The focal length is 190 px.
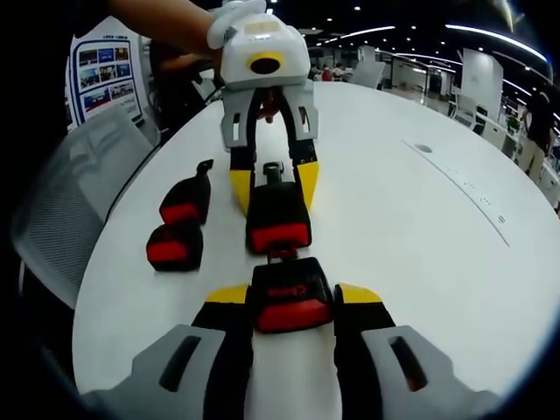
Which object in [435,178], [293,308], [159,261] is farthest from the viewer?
[435,178]

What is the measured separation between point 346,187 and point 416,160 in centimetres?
17.1

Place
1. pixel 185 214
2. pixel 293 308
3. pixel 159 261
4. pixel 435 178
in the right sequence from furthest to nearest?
1. pixel 435 178
2. pixel 185 214
3. pixel 159 261
4. pixel 293 308

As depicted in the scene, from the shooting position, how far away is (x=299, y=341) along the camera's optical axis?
0.10 m

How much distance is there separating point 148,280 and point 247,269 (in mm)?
104

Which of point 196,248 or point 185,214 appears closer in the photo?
point 196,248

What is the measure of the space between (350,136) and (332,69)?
525.2 cm

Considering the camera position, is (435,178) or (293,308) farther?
(435,178)

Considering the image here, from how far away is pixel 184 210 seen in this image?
0.17m

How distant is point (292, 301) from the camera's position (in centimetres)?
9.6

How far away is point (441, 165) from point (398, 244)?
23.1 cm

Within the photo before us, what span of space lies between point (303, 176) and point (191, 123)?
634 mm

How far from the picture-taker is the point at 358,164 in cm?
25.0

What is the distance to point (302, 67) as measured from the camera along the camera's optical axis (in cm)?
12.3

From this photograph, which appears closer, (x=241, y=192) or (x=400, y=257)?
(x=400, y=257)

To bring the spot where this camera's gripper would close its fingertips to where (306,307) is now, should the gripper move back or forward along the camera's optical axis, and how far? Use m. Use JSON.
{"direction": "back", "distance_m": 0.031}

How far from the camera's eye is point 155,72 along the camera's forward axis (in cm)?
69.1

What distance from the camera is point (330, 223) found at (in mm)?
172

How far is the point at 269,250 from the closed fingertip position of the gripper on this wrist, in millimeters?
36

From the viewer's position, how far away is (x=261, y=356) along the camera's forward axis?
0.292ft

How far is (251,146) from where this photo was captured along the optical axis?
17.2cm

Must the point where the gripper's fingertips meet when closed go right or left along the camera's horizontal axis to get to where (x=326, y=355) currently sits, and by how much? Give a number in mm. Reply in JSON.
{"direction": "right", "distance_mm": 22}

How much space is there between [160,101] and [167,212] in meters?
1.24

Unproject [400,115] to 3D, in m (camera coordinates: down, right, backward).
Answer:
(-0.317, 0.400, -0.502)

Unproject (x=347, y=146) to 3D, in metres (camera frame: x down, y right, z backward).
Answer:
(-0.103, 0.107, -0.298)

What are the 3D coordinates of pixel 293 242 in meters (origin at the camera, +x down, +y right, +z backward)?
(0.029, 0.006, -0.142)

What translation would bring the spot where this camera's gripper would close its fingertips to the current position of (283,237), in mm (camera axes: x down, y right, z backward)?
(-37, -6, -15)
